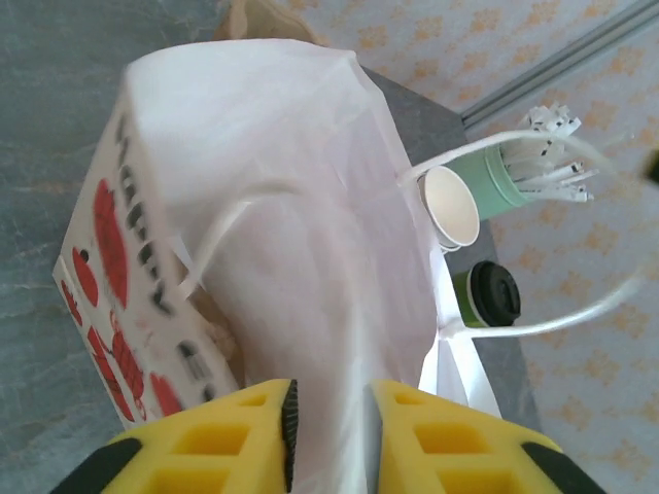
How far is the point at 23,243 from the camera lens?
1.013ft

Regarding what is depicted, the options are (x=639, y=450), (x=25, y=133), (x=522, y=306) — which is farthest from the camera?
(x=522, y=306)

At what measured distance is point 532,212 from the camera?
0.799 metres

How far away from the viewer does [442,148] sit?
77.4 cm

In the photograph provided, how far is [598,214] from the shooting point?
27.88 inches

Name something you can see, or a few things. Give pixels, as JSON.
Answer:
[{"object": "paper bag", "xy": [287, 205]}]

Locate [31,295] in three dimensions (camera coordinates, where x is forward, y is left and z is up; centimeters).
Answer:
(30.2, 22.1, -3.6)

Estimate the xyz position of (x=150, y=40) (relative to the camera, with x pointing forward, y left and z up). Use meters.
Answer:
(0.437, 0.189, 0.226)

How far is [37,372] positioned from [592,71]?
3.034 feet

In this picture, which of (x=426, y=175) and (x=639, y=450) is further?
(x=639, y=450)

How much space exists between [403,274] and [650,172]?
113 millimetres

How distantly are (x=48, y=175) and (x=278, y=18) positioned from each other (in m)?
0.268

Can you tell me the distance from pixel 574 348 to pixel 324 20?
0.701 m

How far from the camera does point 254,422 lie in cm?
6.9

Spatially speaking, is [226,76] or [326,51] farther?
[326,51]

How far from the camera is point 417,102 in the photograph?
77.2 centimetres

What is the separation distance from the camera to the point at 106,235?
6.97 inches

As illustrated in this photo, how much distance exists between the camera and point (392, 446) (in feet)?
0.212
